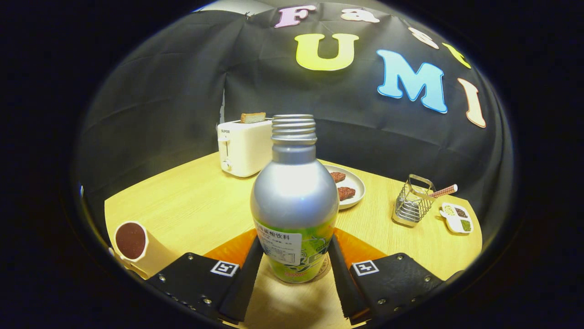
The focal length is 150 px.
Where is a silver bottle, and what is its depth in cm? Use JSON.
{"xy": [294, 193], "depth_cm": 8.1}
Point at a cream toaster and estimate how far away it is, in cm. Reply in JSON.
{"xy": [244, 138], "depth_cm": 38.8}
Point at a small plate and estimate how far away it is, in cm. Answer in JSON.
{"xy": [351, 182], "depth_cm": 38.7}
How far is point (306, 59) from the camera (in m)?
0.53
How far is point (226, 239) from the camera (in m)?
0.21
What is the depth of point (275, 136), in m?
0.09
